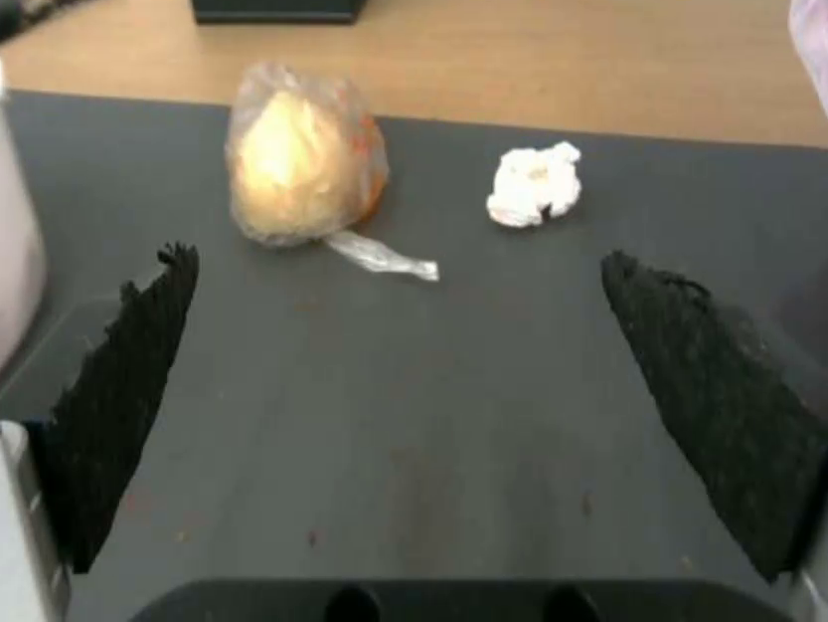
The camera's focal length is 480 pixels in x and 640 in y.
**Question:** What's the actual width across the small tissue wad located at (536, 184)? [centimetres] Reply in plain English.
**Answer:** The small tissue wad located at (536, 184): about 4.9 centimeters.

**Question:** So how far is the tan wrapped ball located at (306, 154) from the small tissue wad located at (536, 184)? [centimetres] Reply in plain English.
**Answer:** ~13.6 centimeters

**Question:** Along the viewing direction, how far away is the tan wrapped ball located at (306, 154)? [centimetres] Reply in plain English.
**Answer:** The depth is 27.4 centimeters.

